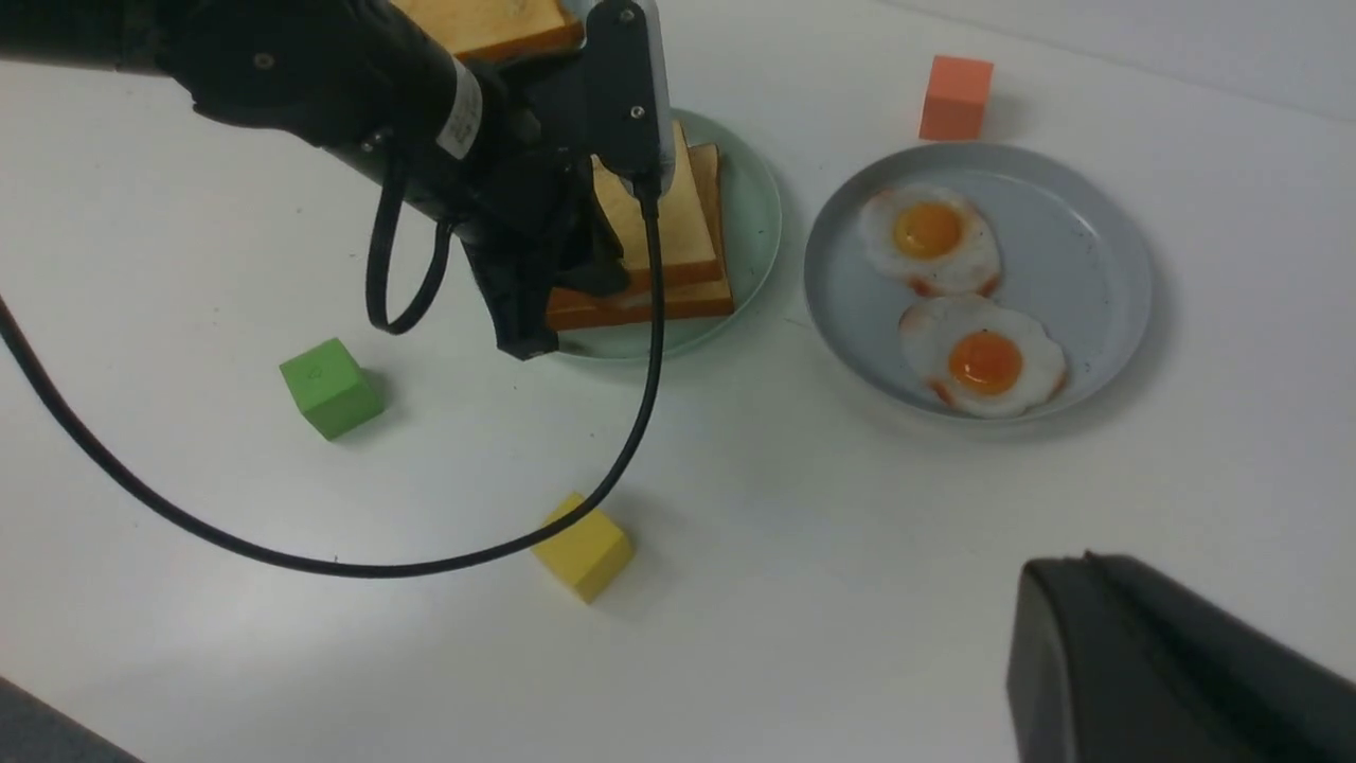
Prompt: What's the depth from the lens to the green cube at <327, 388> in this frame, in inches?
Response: Maybe 19.8 inches.

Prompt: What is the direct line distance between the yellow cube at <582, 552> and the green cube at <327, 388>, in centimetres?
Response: About 16.7 centimetres apart.

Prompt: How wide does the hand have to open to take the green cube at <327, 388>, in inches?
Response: roughly 1.5 inches

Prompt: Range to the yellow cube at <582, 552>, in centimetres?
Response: It's about 45.3 centimetres away.

